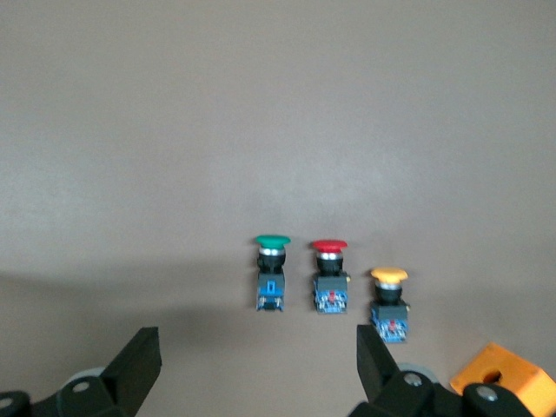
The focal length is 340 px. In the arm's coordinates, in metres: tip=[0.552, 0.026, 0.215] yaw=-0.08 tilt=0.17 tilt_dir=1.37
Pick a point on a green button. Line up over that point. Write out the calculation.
Green button: pixel (273, 270)
Going straight down, the gripper lands at: (264, 276)
Gap right in the image ≈ 0.010 m
Gap up in the image ≈ 0.006 m
Image right, in the arm's axes = (cos(yaw), sin(yaw)) = (cos(-0.08), sin(-0.08)) = (0.997, -0.080)
Image up, in the arm's axes = (-sin(yaw), cos(yaw)) = (0.080, 0.997)
Move = gap right · image right + gap up · image up = 0.010 · (0.997, -0.080) + 0.006 · (0.080, 0.997) = (0.010, 0.005) m
Target = tip + move = (0.552, 0.026) + (0.010, 0.005) = (0.562, 0.031) m
Length of the move = √(0.010² + 0.005²) = 0.011 m
Lined up before moving (within 0.02 m)? 0.011 < 0.02, so yes
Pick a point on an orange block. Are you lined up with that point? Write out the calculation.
Orange block: pixel (504, 378)
Going straight down, the gripper lands at: (264, 276)
Gap right in the image ≈ 0.246 m
Gap up in the image ≈ -0.107 m
Image right, in the arm's axes = (cos(yaw), sin(yaw)) = (cos(-0.08), sin(-0.08)) = (0.997, -0.080)
Image up, in the arm's axes = (-sin(yaw), cos(yaw)) = (0.080, 0.997)
Move = gap right · image right + gap up · image up = 0.246 · (0.997, -0.080) + (-0.107) · (0.080, 0.997) = (0.237, -0.126) m
Target = tip + move = (0.552, 0.026) + (0.237, -0.126) = (0.789, -0.100) m
Length of the move = √(0.237² + (-0.126)²) = 0.268 m
Lined up (within 0.02 m)? 0.268 ≥ 0.02, so no
